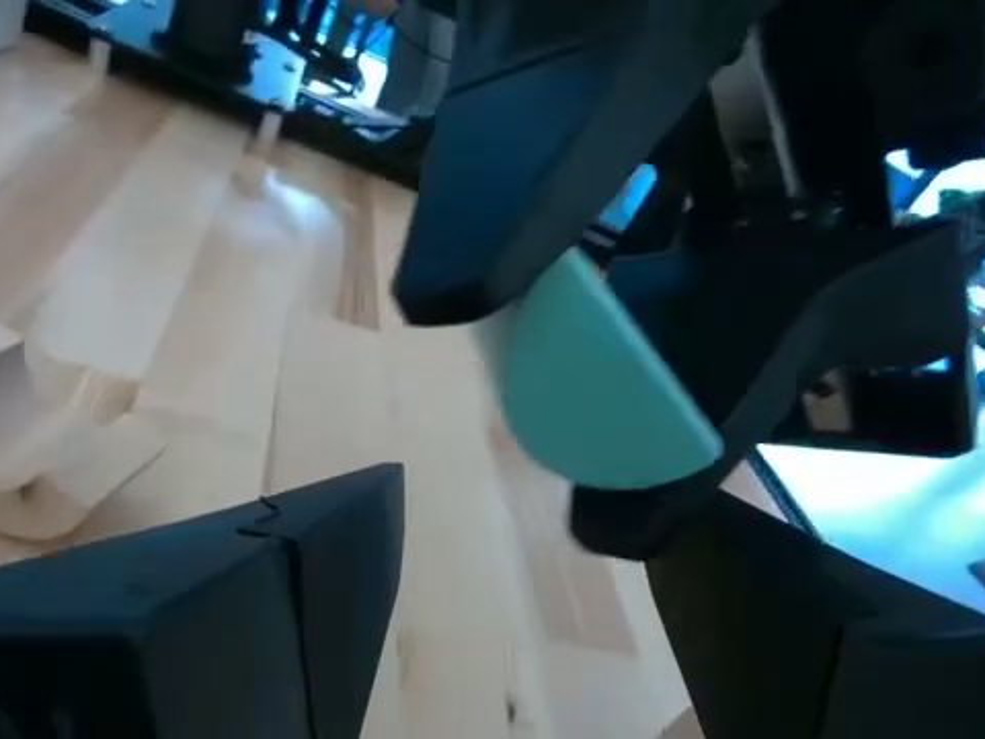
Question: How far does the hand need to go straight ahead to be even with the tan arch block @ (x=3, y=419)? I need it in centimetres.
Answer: around 6.2 cm

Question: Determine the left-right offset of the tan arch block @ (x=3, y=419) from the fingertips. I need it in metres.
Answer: 0.130 m to the left

